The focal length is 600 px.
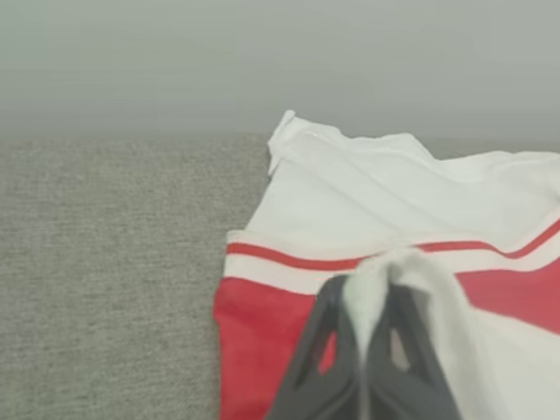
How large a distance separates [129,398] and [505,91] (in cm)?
39.9

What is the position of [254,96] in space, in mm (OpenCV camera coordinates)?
(-16, -79, 432)

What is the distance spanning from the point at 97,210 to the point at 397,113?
28.7cm

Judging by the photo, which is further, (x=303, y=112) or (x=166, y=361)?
(x=303, y=112)

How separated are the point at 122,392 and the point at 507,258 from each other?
0.140 meters

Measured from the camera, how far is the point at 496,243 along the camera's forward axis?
0.226 meters

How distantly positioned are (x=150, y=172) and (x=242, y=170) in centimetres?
3.6

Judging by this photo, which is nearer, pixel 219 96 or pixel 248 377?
pixel 248 377

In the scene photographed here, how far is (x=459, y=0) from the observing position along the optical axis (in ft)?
1.357

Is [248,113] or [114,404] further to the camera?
[248,113]

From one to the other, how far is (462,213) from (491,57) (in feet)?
0.812

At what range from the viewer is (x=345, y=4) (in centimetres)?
40.2

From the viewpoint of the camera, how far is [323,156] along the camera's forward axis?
271 mm

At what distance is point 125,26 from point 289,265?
248 millimetres

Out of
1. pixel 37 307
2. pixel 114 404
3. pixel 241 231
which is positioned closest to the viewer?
pixel 114 404

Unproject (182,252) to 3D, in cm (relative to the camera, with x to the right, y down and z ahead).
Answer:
(-3.2, 1.4, 21.2)

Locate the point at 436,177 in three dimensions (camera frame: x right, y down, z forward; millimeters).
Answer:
(70, -16, 268)

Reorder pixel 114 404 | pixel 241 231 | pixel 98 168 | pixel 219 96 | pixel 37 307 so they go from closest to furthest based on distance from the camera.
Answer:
pixel 114 404
pixel 37 307
pixel 241 231
pixel 98 168
pixel 219 96

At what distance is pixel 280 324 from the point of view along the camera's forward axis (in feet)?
0.601

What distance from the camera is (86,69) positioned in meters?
0.404

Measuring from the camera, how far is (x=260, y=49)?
16.24 inches

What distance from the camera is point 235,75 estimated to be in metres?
0.421

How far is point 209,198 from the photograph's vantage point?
24.3 cm
